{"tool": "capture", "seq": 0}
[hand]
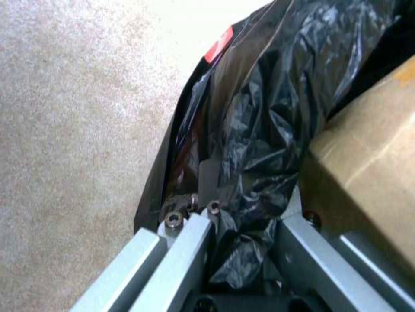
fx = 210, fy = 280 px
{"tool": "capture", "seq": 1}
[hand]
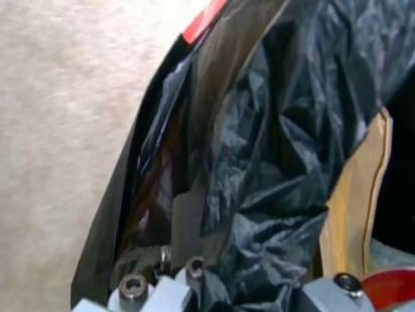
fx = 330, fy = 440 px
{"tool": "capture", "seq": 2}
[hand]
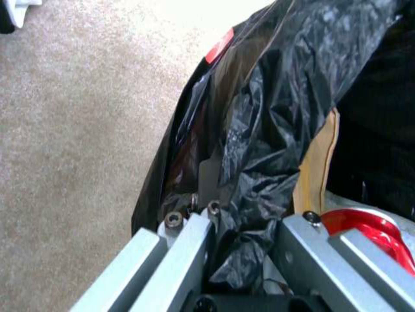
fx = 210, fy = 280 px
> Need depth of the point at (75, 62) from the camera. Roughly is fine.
414 mm
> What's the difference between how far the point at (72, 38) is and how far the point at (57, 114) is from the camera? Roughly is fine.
62 mm
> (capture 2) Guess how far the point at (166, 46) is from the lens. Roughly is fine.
518 mm
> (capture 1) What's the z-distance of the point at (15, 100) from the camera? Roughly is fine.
383 mm
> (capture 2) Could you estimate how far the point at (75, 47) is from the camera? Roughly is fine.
426 mm
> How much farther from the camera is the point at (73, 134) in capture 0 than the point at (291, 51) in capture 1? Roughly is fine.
280 mm
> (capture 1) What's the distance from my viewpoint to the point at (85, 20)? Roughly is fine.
487 mm
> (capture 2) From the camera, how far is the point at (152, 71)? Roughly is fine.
476 mm
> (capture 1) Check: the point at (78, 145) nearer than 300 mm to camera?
no
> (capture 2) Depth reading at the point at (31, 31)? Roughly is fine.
404 mm
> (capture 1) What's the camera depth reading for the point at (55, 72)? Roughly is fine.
427 mm
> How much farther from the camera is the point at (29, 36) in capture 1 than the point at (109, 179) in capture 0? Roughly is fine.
56 mm
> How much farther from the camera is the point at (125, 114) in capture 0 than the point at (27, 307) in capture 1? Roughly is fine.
109 mm
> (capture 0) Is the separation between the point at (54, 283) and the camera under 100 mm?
no
